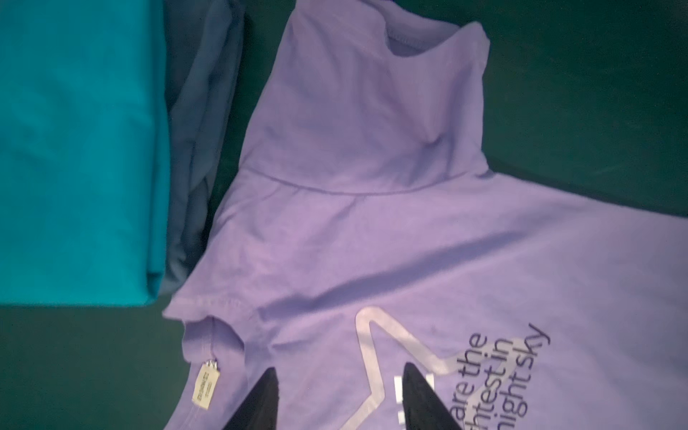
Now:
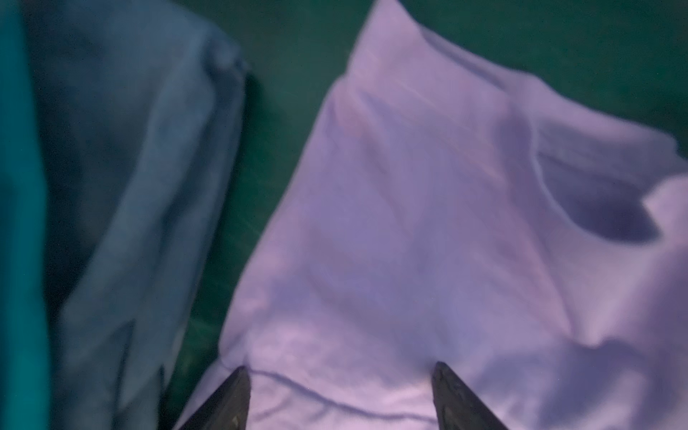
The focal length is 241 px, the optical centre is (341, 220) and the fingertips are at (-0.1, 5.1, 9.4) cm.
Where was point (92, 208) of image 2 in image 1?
[176, 68]
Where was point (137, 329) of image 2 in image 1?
[196, 146]
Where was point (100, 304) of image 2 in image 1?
[184, 116]
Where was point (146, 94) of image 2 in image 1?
[201, 12]
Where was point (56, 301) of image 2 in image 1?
[169, 105]
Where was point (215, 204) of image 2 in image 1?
[232, 80]
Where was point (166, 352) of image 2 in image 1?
[209, 167]
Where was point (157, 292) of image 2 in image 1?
[205, 125]
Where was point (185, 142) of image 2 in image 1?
[219, 36]
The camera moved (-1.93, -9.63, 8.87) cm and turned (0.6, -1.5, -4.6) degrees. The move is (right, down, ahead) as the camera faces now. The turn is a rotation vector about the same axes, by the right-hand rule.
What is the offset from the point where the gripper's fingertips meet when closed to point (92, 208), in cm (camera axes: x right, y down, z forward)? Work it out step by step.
Same point in image 1: (176, 68)
Lens distortion: small, but non-square pixels can throw off triangulation
Depth by eye ≈ 7.7 cm
Right of the camera = (x − centre x) × depth ÷ focal length = (92 − 341) × 7.7 ÷ 241 = -8.0 cm
Down from the camera = (y − centre y) × depth ÷ focal length = (208 − 220) × 7.7 ÷ 241 = -0.4 cm
From the fingertips = (right, down, depth) − fingertips = (-8.0, -0.4, 7.7) − (-0.1, 5.1, 9.4) = (-7.9, -5.5, -1.7) cm
If I closed now, would that point be between the fingertips? no
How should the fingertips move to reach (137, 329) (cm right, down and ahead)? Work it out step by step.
Same point in image 1: (196, 146)
Lens distortion: small, but non-square pixels can throw off triangulation
Depth by eye ≈ 9.0 cm
Right of the camera ≈ -7.6 cm
Down from the camera ≈ 3.8 cm
From the fingertips = (right, down, depth) − fingertips = (-7.6, 3.8, 9.0) − (-0.1, 5.1, 9.4) = (-7.5, -1.3, -0.4) cm
If I closed now, would that point be between the fingertips? no
